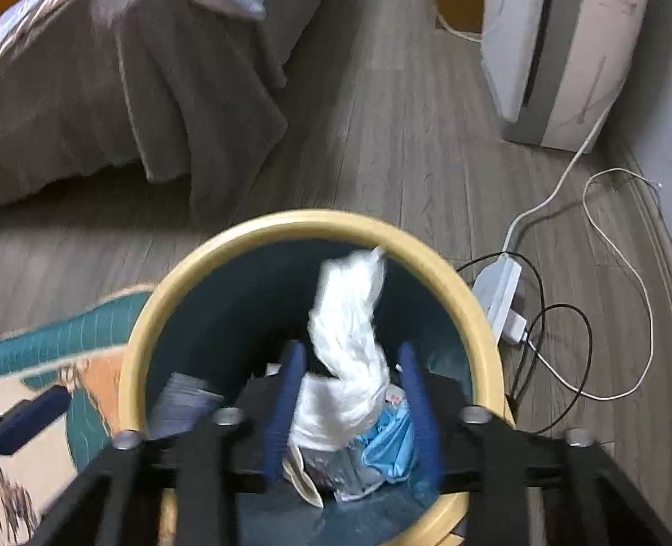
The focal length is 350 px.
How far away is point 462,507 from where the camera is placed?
5.84 inches

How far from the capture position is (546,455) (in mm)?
65

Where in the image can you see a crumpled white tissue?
[351,339]

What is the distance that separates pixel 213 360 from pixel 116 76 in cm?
43.4

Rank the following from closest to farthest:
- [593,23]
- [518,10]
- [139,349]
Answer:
[139,349], [593,23], [518,10]

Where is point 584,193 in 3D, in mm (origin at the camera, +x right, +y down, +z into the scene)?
(497, -160, 554)

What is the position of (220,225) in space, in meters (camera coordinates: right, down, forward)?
(-0.212, -0.087, 0.609)

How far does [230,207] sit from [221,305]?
14.93 inches

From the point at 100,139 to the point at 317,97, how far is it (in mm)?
524

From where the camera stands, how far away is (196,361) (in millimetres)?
276

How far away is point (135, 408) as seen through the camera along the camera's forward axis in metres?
0.201

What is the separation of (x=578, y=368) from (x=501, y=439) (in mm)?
477

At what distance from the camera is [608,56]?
38.9 cm

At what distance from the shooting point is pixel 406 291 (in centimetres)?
25.4

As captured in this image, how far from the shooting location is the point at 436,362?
0.252 metres

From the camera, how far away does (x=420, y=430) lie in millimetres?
82

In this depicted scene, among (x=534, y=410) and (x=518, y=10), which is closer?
(x=534, y=410)

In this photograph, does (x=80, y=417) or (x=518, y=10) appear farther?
(x=518, y=10)
